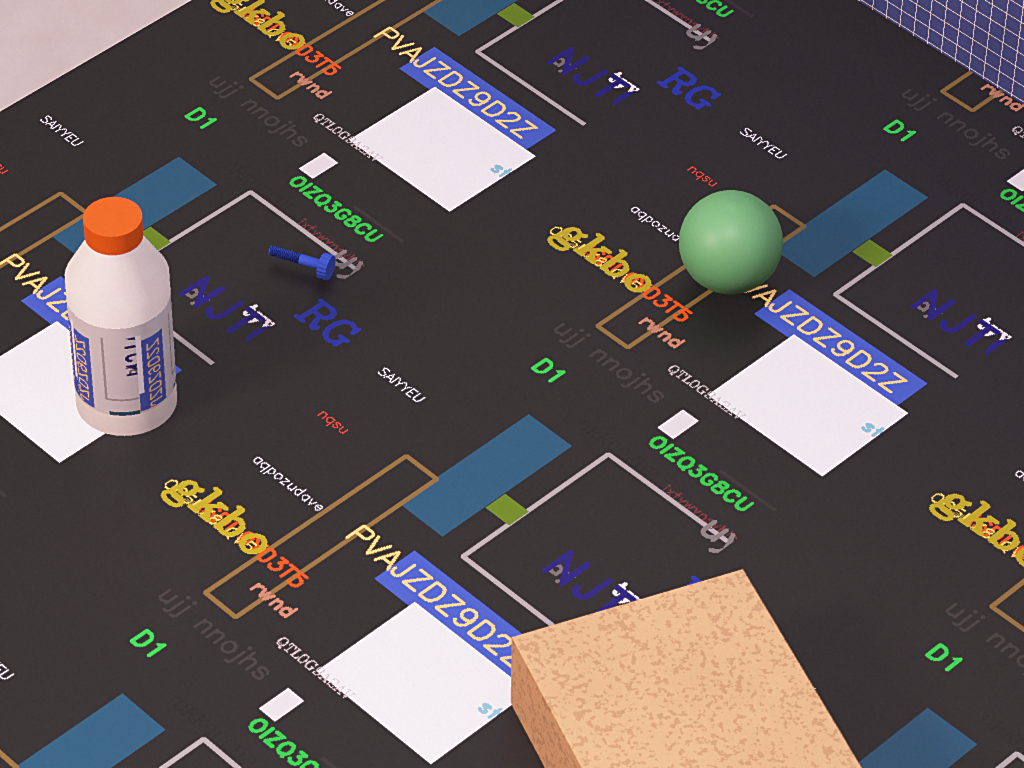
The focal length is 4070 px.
Need depth of the ball at <730, 242> from the camera. I need it in cm. A rough figure will do.
Answer:
219 centimeters
The ball at <730, 242> from the point at <371, 96>, distance? I need it in cm. A rough figure will do.
Answer:
27 centimeters
Could you tell me how far apart the bolt at <319, 264> and the bottle at <120, 323> really are? I need it in cm. A rough figure will do.
Answer:
17 centimeters
